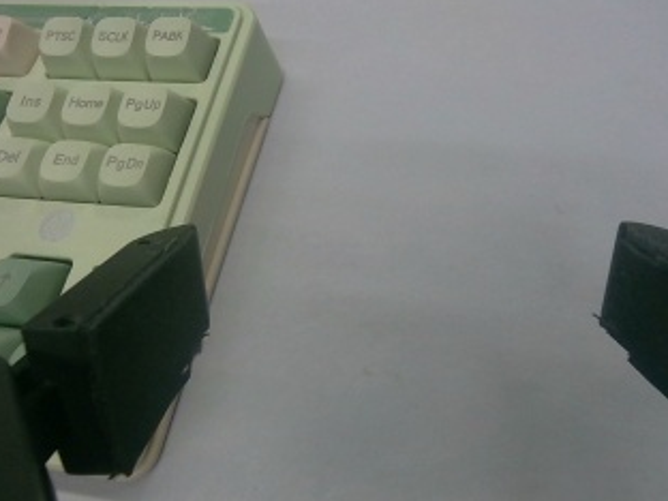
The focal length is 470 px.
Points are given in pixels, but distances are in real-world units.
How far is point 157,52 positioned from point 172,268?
0.306ft

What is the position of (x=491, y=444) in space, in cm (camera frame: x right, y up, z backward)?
(4.0, -5.0, -11.6)

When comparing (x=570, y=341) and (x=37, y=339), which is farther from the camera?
(x=570, y=341)

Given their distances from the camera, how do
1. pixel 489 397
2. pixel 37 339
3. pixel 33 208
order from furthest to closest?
pixel 33 208, pixel 489 397, pixel 37 339

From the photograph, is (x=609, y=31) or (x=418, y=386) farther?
(x=609, y=31)

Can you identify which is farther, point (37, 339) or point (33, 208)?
point (33, 208)

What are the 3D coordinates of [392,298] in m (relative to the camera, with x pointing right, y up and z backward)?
(0.018, -0.014, -0.138)

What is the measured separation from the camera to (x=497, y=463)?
11.4cm

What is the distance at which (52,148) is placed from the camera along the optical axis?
14.1cm

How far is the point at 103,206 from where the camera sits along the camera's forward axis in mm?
137

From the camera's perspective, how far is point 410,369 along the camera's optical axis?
5.04 inches

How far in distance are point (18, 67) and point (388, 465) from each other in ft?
0.567

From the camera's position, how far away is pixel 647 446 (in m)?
0.109

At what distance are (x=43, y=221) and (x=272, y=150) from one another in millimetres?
75

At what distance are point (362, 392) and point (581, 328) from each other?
0.209 feet

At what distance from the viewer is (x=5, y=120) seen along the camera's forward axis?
0.155 metres

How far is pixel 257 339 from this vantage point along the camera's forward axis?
13.9 cm

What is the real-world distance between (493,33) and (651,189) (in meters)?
0.090

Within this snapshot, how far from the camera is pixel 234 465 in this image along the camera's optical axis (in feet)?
0.407

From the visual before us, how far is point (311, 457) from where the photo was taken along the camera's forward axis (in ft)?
0.400

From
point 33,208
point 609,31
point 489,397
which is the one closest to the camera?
point 489,397

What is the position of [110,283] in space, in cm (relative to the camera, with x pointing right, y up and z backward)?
(-3.5, -0.5, -7.6)

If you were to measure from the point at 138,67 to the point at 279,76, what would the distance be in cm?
5.4
